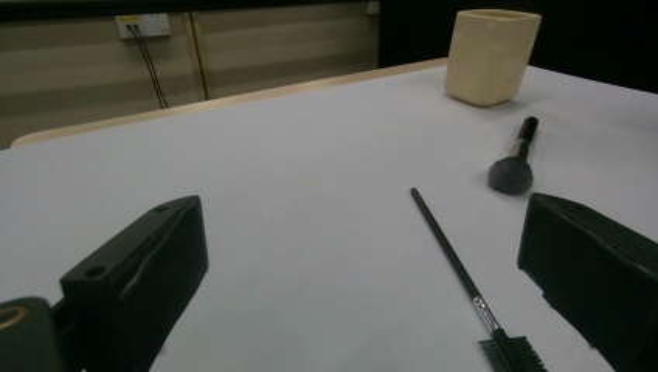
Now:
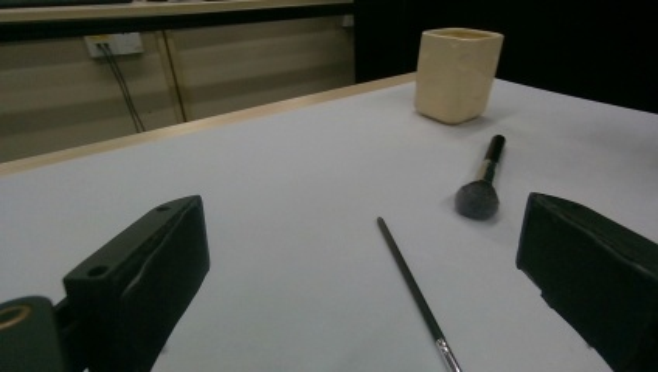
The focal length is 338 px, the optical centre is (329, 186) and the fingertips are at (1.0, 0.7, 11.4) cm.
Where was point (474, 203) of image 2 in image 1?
[508, 178]
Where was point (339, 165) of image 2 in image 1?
[369, 140]
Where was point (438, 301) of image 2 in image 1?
[473, 264]
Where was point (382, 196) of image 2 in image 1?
[414, 169]
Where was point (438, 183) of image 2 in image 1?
[470, 160]
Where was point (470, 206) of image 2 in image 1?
[504, 181]
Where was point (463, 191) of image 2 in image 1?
[497, 166]
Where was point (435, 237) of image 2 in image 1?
[468, 208]
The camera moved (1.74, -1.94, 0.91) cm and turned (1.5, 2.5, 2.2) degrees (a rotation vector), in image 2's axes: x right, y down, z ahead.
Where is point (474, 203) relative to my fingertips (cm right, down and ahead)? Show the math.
In image 1: (508, 178)
Lens distortion: small
With the camera's turn undone = (508, 178) rotated by (-1.5, -2.5, -2.2) degrees = (489, 180)
Parallax in y = 180 − 203 = -23 px
Pixels from centre = 180 − 186 = -6 px
Depth = (focal length × move down − pixels from centre × move ahead) / parallax = (338 × (-1.94) − (-6) × 0.91) / (-23) = (-655.72 − (-5.46)) / (-23) = -650.26 / (-23) = 28.3 cm
Right of the camera = (x − centre x) × depth / focal length = (474 − 329) × 28.3 / 338 = 12.1 cm
Down from the camera = (y − centre y) × depth / focal length = (203 − 186) × 28.3 / 338 = 1.4 cm
Offset = (right, down, depth) − fingertips = (12.1, 1.4, 28.3) − (1.0, 0.7, 11.4) = (11.1, 0.7, 16.9) cm
Between the fingers? no
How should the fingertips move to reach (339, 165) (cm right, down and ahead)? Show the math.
In image 1: (369, 140)
Lens distortion: small
With the camera's turn undone = (369, 140) rotated by (-1.5, -2.5, -2.2) degrees = (352, 148)
Parallax in y = 148 − 165 = -17 px
Pixels from centre = 148 − 186 = -38 px
Depth = (focal length × move down − pixels from centre × move ahead) / parallax = (338 × (-1.94) − (-38) × 0.91) / (-17) = (-655.72 − (-34.58)) / (-17) = -621.14 / (-17) = 36.5 cm
Right of the camera = (x − centre x) × depth / focal length = (339 − 329) × 36.5 / 338 = 1.1 cm
Down from the camera = (y − centre y) × depth / focal length = (165 − 186) × 36.5 / 338 = -2.3 cm
Offset = (right, down, depth) − fingertips = (1.1, -2.3, 36.5) − (1.0, 0.7, 11.4) = (0.1, -3.0, 25.1) cm
Between the fingers? no
